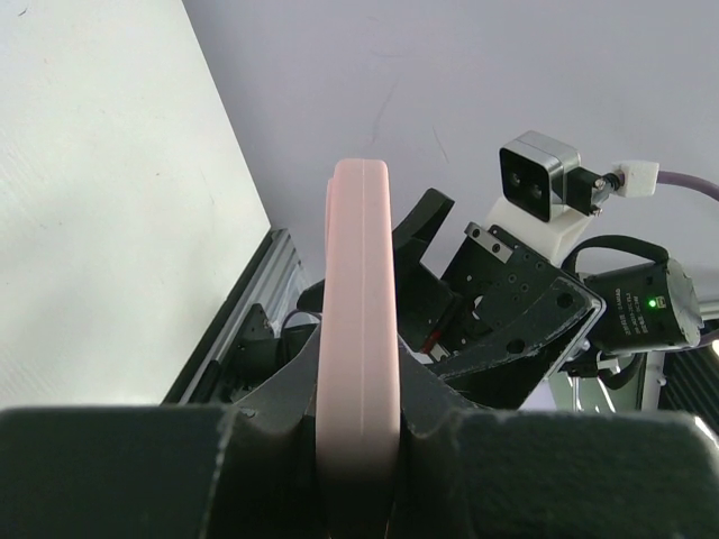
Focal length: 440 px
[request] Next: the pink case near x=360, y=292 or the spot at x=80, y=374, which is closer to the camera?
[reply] pink case near x=360, y=292
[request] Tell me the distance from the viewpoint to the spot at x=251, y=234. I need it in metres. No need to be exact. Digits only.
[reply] 0.69
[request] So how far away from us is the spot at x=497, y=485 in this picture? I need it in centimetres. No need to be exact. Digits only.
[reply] 3
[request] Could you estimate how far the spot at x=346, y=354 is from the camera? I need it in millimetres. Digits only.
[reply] 77
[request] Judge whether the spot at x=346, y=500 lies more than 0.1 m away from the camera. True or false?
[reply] False.
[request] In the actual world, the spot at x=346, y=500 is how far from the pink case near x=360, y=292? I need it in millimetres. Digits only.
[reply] 37
